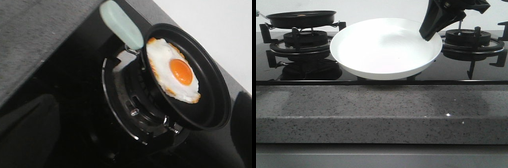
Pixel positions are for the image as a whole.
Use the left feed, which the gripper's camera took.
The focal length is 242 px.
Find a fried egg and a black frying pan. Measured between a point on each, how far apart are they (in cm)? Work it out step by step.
Fried egg: at (173, 71), depth: about 33.5 cm
Black frying pan: at (212, 97), depth: about 38.1 cm
Gap across the image: about 7.7 cm
Depth gap = 38.1 - 33.5 = 4.6 cm
Straight-line distance = sqrt(gap across the image^2 + depth gap^2) = sqrt(7.7^2 + 4.6^2) = 9.0 cm
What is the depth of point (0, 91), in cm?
24.1
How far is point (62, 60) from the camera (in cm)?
30.6
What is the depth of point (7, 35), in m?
0.277
